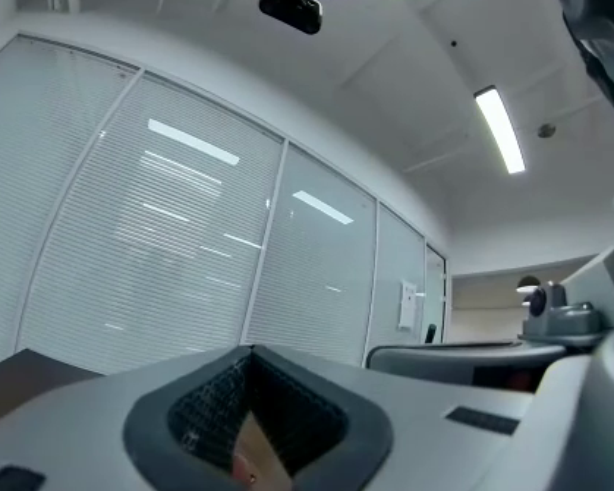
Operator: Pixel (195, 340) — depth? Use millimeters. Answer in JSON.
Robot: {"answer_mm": 935}
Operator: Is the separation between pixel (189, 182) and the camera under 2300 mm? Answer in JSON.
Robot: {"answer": true}
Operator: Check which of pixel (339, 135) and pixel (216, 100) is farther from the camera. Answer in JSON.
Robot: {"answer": "pixel (339, 135)"}
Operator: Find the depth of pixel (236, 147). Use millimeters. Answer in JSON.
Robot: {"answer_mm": 1241}
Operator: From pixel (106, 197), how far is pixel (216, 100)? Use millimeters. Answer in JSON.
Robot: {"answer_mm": 905}
